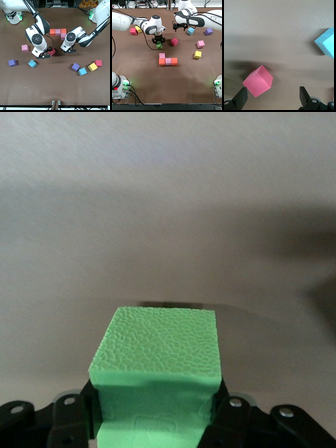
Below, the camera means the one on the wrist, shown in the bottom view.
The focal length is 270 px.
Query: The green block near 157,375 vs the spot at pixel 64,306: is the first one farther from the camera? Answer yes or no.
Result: no
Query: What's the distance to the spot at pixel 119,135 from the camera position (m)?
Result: Looks like 0.154 m.
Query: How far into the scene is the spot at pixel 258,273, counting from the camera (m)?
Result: Estimated at 0.177 m.
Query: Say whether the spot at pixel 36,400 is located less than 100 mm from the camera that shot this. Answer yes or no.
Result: no
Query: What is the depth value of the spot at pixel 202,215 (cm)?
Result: Around 16.6 cm.
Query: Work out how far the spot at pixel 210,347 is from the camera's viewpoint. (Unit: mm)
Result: The camera is 136 mm from the spot at pixel 210,347.
